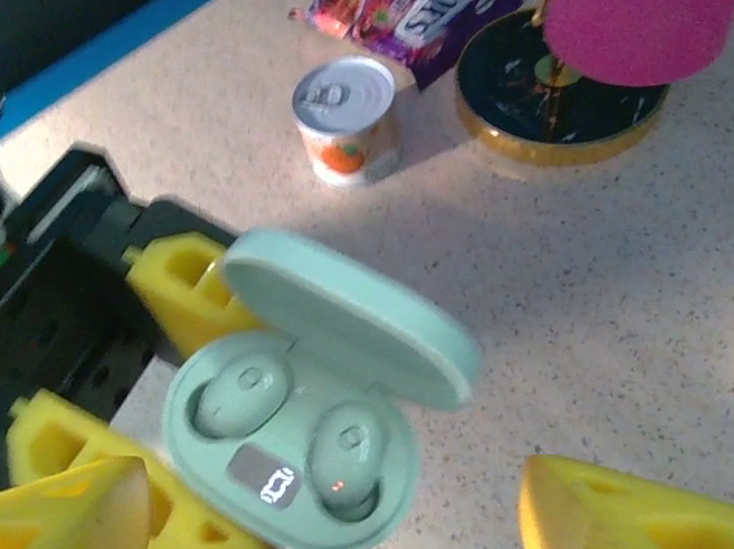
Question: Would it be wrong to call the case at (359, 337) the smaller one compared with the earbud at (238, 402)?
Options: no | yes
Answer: yes

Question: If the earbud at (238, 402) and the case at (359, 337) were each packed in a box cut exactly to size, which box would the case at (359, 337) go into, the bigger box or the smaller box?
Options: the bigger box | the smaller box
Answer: the bigger box

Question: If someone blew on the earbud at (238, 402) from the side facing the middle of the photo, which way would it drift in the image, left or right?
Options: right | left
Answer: left

